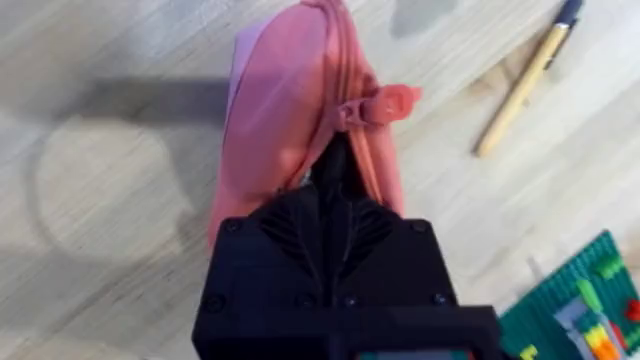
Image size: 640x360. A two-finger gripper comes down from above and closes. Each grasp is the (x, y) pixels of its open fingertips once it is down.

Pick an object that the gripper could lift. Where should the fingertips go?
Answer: [[585, 298], [624, 230]]

